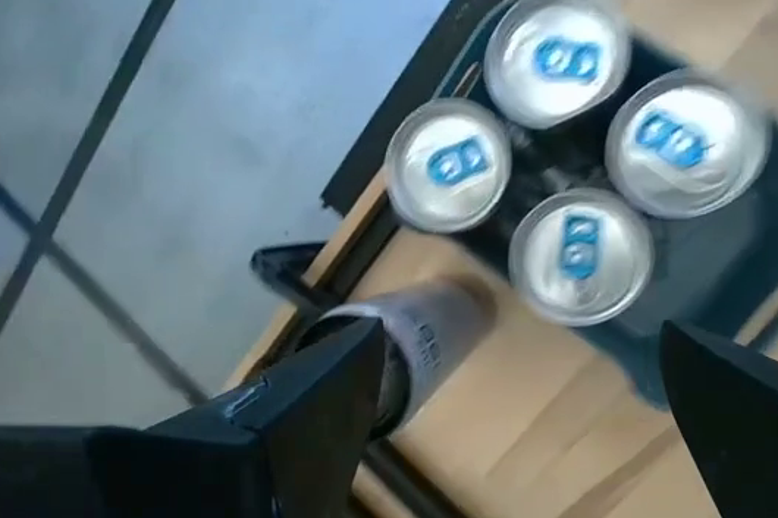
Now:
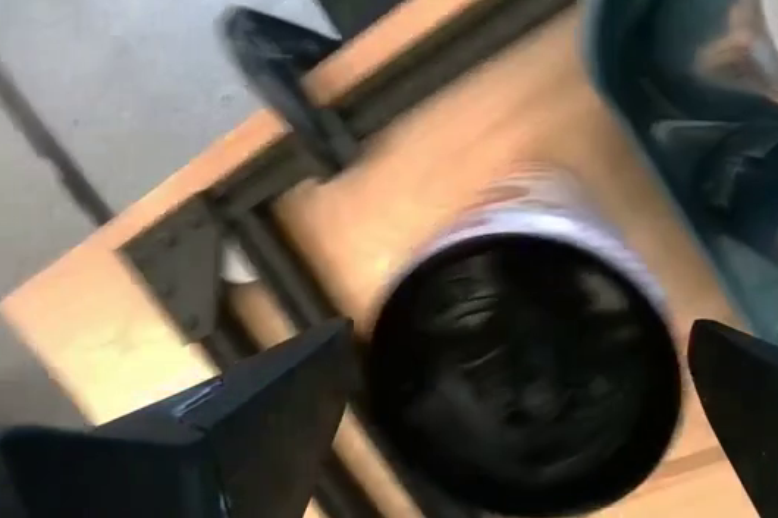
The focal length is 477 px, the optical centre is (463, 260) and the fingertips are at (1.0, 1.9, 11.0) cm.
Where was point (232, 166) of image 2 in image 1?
[272, 342]
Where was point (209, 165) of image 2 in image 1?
[260, 345]
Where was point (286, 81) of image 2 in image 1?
[288, 280]
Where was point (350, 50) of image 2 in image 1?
[325, 249]
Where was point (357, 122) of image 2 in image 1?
[337, 288]
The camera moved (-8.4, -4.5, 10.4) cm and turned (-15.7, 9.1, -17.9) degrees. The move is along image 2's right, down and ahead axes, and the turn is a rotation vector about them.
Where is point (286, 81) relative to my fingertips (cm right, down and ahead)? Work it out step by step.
Same point in image 1: (288, 280)
Lens distortion: small
With the camera's turn undone = (288, 280) rotated by (15.7, -9.1, 17.9) degrees = (211, 70)
Parallax in x = 211 - 286 = -75 px
Pixels from centre = 211 - 463 = -252 px
Depth = (focal length × move right - pixels from centre × move ahead) / parallax = (477 × (-8.4) - (-252) × 10.4) / (-75) = (-4006.8 - (-2620.8)) / (-75) = -1386 / (-75) = 18.5 cm
Right of the camera = (x - centre x) × depth / focal length = (286 - 463) × 18.5 / 477 = -6.9 cm
Down from the camera = (y - centre y) × depth / focal length = (81 - 260) × 18.5 / 477 = -6.9 cm
From the fingertips = (right, down, depth) - fingertips = (-6.9, -6.9, 18.5) - (1.0, 1.9, 11.0) = (-7.9, -8.8, 7.5) cm
Would closing now pinch that exact spot? no
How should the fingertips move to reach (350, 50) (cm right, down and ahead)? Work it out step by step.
Same point in image 1: (325, 249)
Lens distortion: small
With the camera's turn undone = (325, 249) rotated by (15.7, -9.1, 17.9) degrees = (261, 50)
Parallax in x = 261 - 350 = -89 px
Pixels from centre = 261 - 463 = -202 px
Depth = (focal length × move right - pixels from centre × move ahead) / parallax = (477 × (-8.4) - (-202) × 10.4) / (-89) = (-4006.8 - (-2100.8)) / (-89) = -1906 / (-89) = 21.4 cm
Right of the camera = (x - centre x) × depth / focal length = (350 - 463) × 21.4 / 477 = -5.1 cm
Down from the camera = (y - centre y) × depth / focal length = (50 - 260) × 21.4 / 477 = -9.4 cm
From the fingertips = (right, down, depth) - fingertips = (-5.1, -9.4, 21.4) - (1.0, 1.9, 11.0) = (-6.1, -11.3, 10.4) cm
Would closing now pinch that exact spot? no
